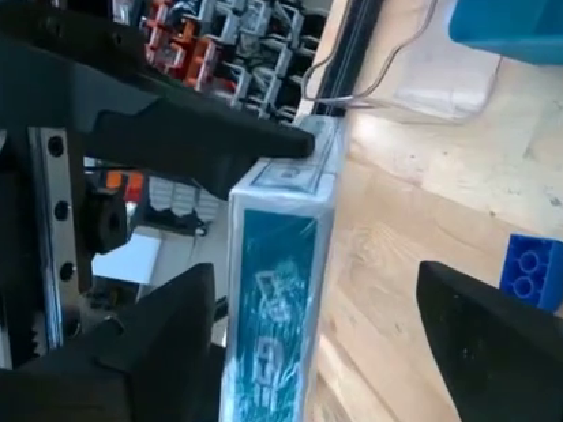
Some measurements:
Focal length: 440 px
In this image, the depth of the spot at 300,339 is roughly 8.8 cm.
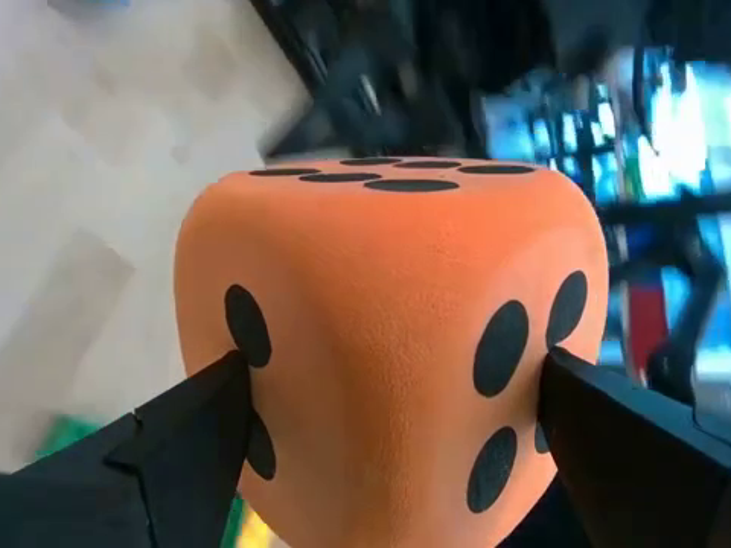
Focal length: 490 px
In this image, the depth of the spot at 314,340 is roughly 7.7 cm.
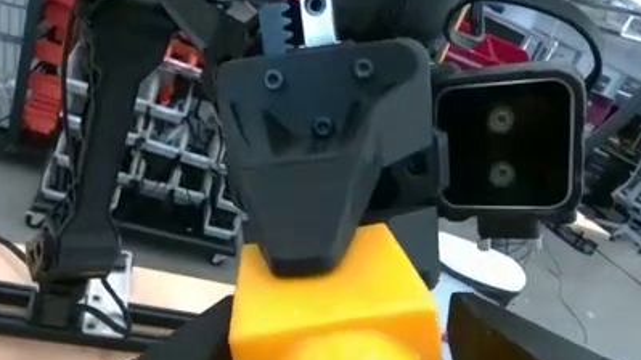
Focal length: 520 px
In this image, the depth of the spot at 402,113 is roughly 14.3 cm.
